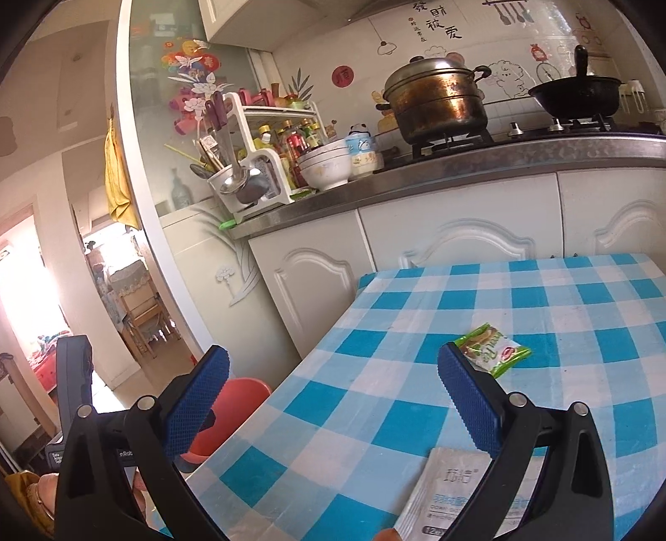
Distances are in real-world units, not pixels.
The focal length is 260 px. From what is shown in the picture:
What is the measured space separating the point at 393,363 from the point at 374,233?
0.320 m

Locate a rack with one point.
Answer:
(267, 165)

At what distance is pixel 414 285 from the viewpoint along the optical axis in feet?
1.480

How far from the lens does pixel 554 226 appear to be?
32.9 cm

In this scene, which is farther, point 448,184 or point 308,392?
point 448,184

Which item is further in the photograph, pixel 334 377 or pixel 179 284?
pixel 179 284

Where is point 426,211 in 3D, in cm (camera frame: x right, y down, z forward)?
(17.8, -11.3, 46.1)

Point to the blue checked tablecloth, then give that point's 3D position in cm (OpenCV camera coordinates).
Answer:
(418, 395), at (8.5, 12.4, 22.6)

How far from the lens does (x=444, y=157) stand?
376 mm

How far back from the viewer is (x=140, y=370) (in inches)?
73.06

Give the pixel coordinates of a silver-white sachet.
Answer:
(447,492)

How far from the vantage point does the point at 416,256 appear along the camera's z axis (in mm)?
513

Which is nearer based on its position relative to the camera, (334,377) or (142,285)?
(334,377)

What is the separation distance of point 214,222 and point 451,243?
704mm

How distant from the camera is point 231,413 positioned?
0.485 metres

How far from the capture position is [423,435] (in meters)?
0.181

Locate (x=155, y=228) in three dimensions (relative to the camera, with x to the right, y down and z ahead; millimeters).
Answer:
(-495, -120, 592)

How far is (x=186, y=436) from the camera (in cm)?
6.4

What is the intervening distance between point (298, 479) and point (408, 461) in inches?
3.78

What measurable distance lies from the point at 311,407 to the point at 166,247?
2.011 ft

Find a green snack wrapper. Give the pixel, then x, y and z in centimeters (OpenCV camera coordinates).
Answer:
(491, 349), at (15.7, 7.8, 21.2)
